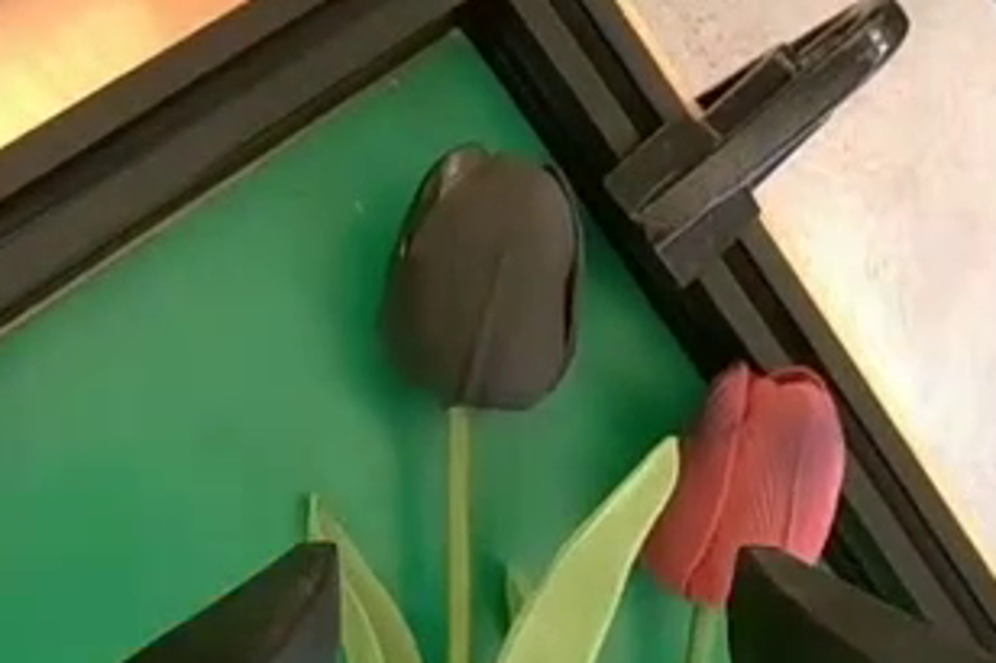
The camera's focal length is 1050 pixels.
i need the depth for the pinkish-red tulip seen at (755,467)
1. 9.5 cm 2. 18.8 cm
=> 2. 18.8 cm
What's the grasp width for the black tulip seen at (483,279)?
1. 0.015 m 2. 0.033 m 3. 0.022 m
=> 2. 0.033 m
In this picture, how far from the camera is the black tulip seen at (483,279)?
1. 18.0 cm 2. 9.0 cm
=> 1. 18.0 cm
